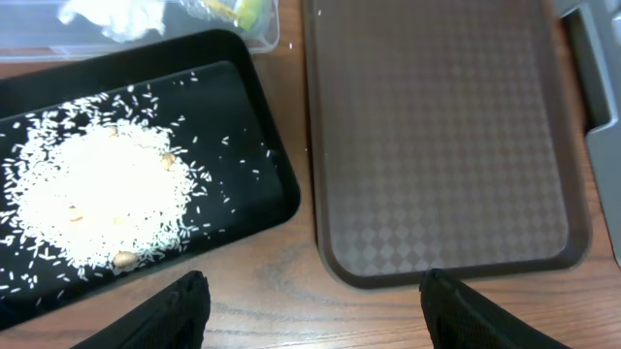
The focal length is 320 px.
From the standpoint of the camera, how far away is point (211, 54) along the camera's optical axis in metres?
0.306

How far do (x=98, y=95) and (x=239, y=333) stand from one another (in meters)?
0.256

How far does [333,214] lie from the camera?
30.8cm

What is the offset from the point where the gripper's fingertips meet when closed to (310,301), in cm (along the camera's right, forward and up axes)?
(-0.2, 20.0, -8.4)

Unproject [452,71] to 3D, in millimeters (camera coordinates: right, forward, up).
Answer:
(160, 359, 119)

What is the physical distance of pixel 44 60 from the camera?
286 mm

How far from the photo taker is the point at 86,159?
0.282 m

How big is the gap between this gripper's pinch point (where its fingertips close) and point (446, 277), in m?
0.039

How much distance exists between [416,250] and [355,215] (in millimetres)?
72

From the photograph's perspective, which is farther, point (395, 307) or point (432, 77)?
point (432, 77)

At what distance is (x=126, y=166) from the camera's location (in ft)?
0.940

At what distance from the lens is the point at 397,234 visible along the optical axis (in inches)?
12.42

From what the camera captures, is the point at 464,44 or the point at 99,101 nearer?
the point at 99,101

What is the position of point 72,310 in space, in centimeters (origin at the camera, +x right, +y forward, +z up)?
(-20.3, 26.3, -11.4)

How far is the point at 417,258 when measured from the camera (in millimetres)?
314

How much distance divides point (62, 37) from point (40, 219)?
0.164m

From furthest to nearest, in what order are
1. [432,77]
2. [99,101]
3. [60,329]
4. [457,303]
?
[432,77] → [99,101] → [60,329] → [457,303]

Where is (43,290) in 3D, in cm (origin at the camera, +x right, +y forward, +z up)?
(-22.5, 26.0, -9.6)

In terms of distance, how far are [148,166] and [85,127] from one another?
6.8cm

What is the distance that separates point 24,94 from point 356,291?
334mm

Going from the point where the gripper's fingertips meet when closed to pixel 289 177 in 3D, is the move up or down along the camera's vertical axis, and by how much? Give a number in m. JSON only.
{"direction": "up", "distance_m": 0.031}

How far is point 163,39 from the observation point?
0.294 m

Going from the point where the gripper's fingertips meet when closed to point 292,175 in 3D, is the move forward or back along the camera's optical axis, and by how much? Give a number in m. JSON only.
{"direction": "forward", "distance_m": 0.184}

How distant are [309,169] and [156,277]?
0.170 metres

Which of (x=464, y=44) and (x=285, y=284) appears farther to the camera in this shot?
(x=464, y=44)

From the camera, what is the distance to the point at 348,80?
33.6 centimetres

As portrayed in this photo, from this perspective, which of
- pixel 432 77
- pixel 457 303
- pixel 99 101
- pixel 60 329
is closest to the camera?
pixel 457 303
